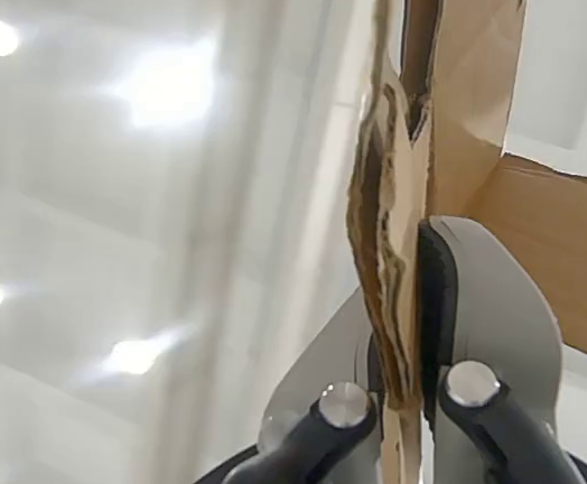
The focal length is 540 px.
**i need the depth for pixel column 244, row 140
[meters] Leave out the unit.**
4.03

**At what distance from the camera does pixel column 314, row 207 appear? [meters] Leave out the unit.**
4.06

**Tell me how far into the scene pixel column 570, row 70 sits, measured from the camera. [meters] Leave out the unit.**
3.21

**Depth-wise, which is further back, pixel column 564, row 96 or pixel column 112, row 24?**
pixel column 112, row 24

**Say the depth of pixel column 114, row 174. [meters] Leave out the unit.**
4.16

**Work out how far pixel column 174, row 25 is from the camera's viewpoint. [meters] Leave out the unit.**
3.82

